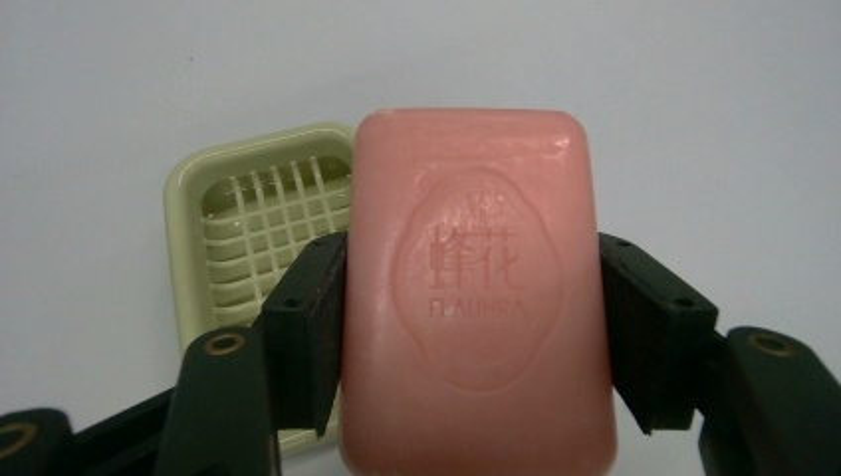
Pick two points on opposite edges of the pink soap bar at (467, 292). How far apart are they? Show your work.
Real size ~ 4.8 cm
Edge pixels: (348, 292), (600, 292)
Size in pixels = 600 - 348 = 252 px
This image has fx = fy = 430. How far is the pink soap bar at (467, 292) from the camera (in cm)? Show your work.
Distance from the camera = focal length * real size / size in pixels = 430 * 4.8 / 252 = 8.2 cm
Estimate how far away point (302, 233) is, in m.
0.181
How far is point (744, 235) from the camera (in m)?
0.211
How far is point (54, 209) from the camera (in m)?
0.195
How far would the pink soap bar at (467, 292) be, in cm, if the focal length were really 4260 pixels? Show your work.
Distance from the camera = focal length * real size / size in pixels = 4260 * 4.8 / 252 = 81.1 cm
